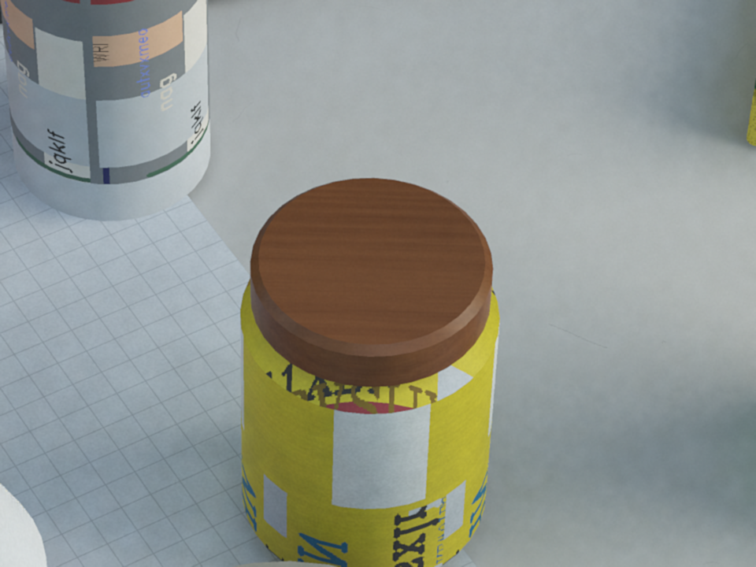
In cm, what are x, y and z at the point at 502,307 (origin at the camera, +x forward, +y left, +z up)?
(89.6, -3.5, -0.7)

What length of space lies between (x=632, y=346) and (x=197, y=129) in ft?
0.448

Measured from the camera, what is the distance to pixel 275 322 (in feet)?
2.508

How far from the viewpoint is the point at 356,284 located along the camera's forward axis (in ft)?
2.524

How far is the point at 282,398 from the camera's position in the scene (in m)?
0.776

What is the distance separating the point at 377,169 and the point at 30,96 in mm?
107

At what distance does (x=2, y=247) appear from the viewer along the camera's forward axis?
90.3cm

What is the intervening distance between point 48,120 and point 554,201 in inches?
5.81

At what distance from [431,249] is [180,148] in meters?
0.144

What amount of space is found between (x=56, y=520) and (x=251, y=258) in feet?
0.347

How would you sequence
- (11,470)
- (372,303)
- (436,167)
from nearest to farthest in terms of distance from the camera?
(372,303), (11,470), (436,167)

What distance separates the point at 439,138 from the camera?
93.9 centimetres

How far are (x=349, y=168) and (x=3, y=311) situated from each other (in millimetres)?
112

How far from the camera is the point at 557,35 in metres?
0.970

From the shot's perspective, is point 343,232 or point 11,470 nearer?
point 343,232

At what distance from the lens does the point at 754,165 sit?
3.068 ft

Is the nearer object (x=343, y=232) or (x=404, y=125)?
(x=343, y=232)

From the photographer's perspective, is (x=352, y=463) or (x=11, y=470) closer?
(x=352, y=463)

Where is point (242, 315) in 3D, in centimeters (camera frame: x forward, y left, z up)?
(78.8, 3.3, -0.8)

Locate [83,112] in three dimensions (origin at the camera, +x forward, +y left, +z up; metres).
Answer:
(0.879, 0.080, 0.047)

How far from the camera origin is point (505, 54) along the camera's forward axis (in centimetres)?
96.4

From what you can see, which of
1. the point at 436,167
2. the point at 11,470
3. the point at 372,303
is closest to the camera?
the point at 372,303

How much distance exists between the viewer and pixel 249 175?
3.043 ft
